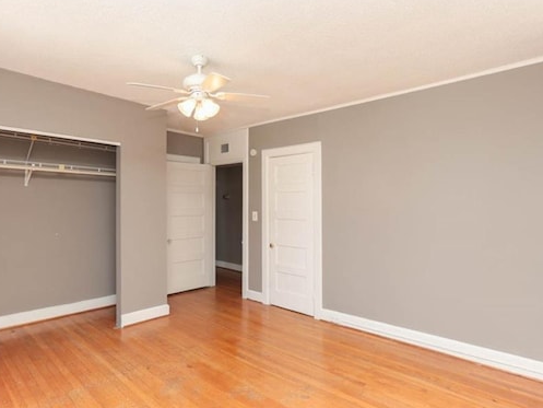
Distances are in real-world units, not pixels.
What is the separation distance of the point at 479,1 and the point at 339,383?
9.63ft

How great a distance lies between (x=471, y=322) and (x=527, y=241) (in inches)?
35.8

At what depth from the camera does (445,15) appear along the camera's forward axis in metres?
2.26

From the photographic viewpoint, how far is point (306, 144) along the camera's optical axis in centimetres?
458

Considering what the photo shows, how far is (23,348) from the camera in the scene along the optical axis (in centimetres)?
335

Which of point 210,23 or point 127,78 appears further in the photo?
point 127,78

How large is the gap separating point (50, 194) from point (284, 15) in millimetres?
3690

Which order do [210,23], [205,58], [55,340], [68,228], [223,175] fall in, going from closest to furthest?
[210,23] < [205,58] < [55,340] < [68,228] < [223,175]

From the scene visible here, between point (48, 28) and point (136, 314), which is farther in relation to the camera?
point (136, 314)

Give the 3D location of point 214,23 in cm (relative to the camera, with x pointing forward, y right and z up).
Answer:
(232, -40, 125)

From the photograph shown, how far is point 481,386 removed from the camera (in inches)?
110

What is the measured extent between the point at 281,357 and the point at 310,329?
832 mm

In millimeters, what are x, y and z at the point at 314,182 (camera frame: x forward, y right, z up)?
(4509, 567, 293)

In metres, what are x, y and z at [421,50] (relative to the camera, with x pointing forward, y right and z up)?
(2.78, 1.22, 1.25)

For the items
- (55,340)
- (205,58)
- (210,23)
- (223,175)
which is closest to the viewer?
(210,23)

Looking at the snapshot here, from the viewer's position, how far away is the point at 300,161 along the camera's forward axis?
4.65 meters

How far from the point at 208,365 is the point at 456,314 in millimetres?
2455

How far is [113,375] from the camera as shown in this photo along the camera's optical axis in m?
2.87

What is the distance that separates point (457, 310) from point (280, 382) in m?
1.89

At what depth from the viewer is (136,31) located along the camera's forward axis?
242 cm

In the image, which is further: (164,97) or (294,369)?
(164,97)

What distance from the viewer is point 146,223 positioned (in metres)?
4.24

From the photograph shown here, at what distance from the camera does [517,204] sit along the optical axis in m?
3.04
